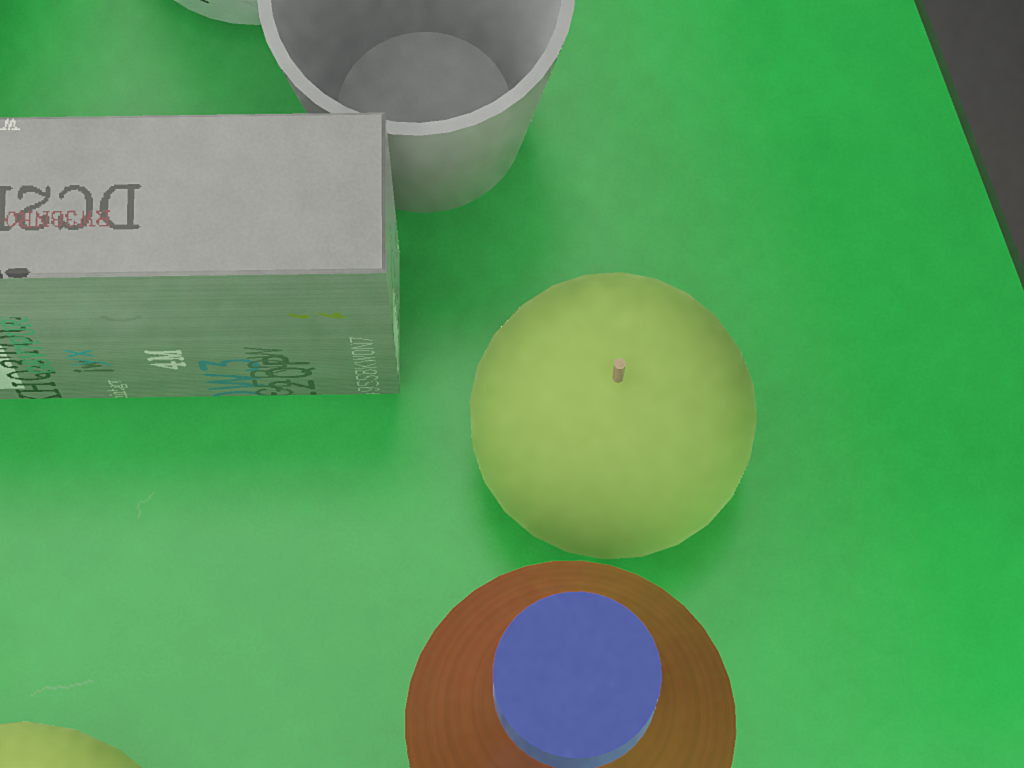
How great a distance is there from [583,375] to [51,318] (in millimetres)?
118

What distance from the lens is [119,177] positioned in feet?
1.97

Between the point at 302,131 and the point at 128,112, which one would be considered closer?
the point at 302,131

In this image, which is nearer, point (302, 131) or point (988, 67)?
point (302, 131)

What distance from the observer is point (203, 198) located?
0.60 metres

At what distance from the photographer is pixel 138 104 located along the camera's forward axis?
70.3 cm

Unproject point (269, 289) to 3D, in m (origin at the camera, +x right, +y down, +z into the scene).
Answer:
(-0.052, -0.020, 0.604)

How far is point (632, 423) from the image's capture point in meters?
0.62

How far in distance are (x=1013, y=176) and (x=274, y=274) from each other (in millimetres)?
200

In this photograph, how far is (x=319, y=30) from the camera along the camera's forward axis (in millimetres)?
673

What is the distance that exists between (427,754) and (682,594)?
0.14 m

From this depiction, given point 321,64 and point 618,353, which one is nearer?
point 618,353

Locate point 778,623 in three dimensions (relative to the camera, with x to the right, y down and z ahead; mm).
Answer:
(63, 57, 665)

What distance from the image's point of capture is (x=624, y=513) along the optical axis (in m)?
0.62

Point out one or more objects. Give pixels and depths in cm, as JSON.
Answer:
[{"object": "cup", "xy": [425, 80], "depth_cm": 70.1}]

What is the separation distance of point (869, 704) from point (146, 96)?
233 millimetres

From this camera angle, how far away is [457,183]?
67.0 cm

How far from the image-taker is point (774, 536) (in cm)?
67.1
